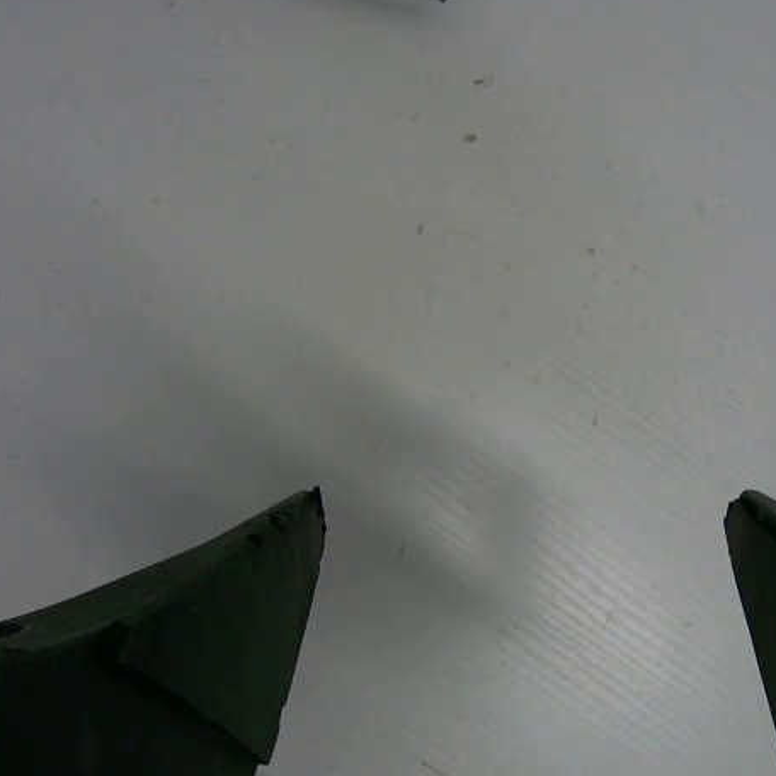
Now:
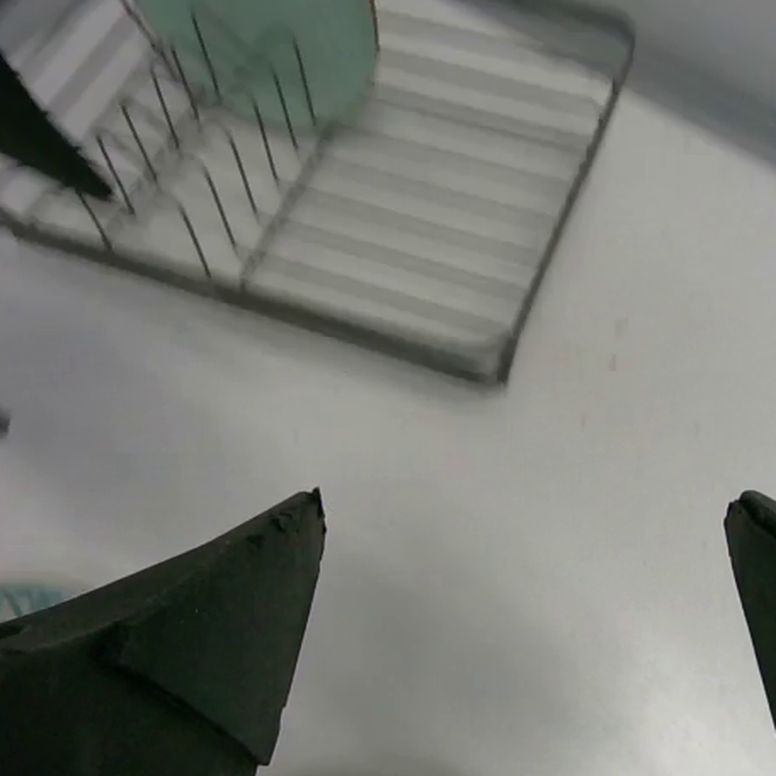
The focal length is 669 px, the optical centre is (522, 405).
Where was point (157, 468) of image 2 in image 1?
out of view
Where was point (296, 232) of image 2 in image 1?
out of view
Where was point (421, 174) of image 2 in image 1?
out of view
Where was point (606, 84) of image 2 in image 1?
out of view
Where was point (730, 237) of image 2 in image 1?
out of view
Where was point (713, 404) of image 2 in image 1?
[626, 154]
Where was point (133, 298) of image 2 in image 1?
out of view
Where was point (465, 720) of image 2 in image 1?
hidden
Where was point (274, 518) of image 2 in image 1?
on the gripper
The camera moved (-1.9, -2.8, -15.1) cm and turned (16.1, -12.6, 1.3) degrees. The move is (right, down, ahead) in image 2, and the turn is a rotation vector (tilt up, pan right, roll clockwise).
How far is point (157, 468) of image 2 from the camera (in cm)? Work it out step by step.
Same point in image 1: out of view, so can't triangulate
Estimated depth ≈ 43.0 cm
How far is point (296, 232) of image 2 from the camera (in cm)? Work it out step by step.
Same point in image 1: out of view, so can't triangulate
Estimated depth ≈ 49.8 cm
